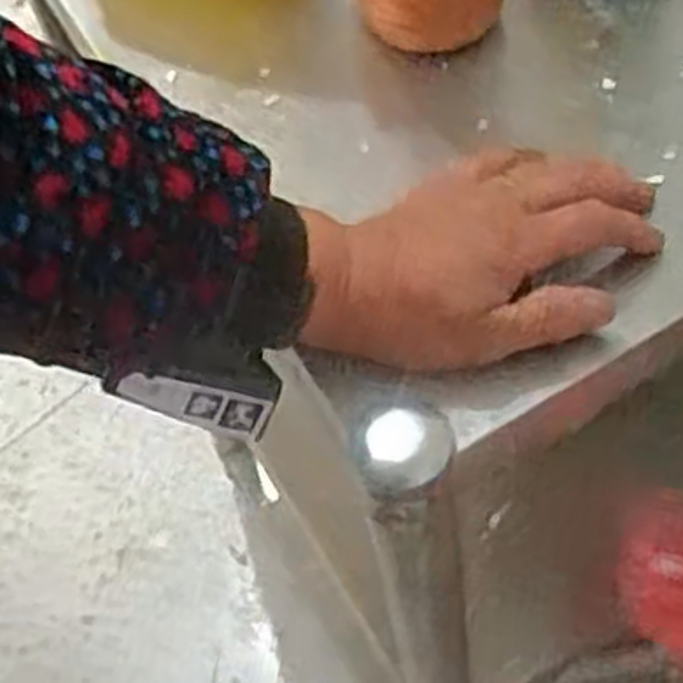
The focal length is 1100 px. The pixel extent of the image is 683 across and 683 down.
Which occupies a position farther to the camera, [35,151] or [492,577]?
[492,577]

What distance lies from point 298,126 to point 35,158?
234mm

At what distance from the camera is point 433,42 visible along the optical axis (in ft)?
1.794

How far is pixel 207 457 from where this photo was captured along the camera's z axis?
1302mm

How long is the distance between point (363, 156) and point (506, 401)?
160 millimetres

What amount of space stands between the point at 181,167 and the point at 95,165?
0.032m

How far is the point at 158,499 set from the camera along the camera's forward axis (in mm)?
1311

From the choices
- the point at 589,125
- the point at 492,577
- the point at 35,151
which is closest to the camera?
the point at 35,151

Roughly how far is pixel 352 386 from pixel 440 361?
1.42 inches

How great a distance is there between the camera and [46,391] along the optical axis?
4.486ft

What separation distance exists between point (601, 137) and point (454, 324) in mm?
149

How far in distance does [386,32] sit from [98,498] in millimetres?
894

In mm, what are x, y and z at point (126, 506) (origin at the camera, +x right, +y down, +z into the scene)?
(-244, 186, 1315)

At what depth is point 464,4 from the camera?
1.726 feet

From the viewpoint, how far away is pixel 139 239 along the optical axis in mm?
355

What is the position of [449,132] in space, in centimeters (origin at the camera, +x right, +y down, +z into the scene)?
(5.2, -10.2, 53.0)

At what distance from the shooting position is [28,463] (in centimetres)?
135.3

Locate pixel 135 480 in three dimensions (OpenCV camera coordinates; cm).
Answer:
(-23.6, 15.7, 132.2)

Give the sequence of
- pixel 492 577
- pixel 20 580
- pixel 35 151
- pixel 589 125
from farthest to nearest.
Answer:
pixel 20 580, pixel 492 577, pixel 589 125, pixel 35 151

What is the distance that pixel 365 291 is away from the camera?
0.429m

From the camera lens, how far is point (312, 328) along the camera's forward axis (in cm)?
43.8

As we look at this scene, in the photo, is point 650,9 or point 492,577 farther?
point 492,577

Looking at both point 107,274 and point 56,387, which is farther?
point 56,387
